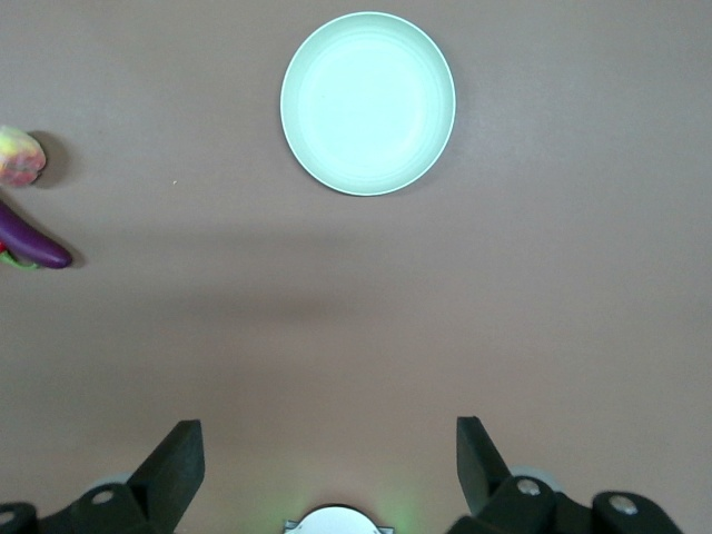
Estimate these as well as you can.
- Locate the green plate with one point.
- (x=367, y=102)
- distance from the surface at (x=498, y=484) to the surface at (x=539, y=70)?
- 57.9 centimeters
